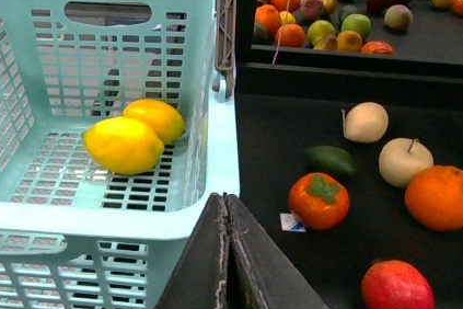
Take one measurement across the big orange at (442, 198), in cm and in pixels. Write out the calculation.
True size ≈ 9.5 cm
Endpoints: (442, 166), (442, 230)
Apparent size = 230 - 166 = 64 px
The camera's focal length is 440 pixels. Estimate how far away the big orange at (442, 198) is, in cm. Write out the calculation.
Depth = focal length × true size / apparent size = 440 × 9.5 / 64 = 65.3 cm
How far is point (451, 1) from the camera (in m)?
1.53
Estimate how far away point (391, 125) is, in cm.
90.6
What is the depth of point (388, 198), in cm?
71.4
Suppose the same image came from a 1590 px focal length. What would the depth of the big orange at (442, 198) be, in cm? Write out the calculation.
Depth = focal length × true size / apparent size = 1590 × 9.5 / 64 = 236.0 cm
